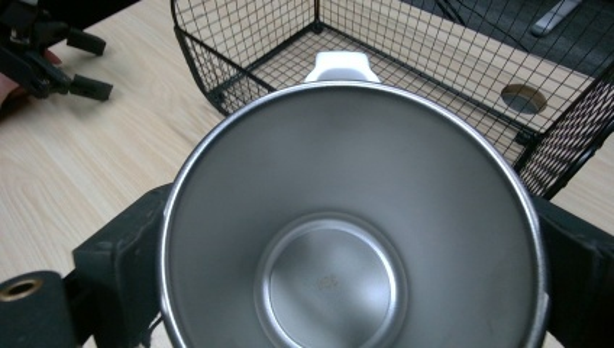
At which pixel can you see the basket, and how far away, in centimeters?
[239, 44], 44 centimeters
Tell me the distance from the viewpoint to the surface at [102, 137]. Use centimeters. A rough figure will do. Just the number.
36
Which of the surface at [569, 209] and the mug seen at [348, 218] is at the front, depth-wise?
mug seen at [348, 218]
In terms of distance from the camera, by what margin does the surface at [65, 205] exceed the surface at [581, 334], in centimeters? A rough figure will do. Just the number.
26
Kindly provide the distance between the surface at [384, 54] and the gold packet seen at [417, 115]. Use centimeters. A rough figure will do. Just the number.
No gold packet visible
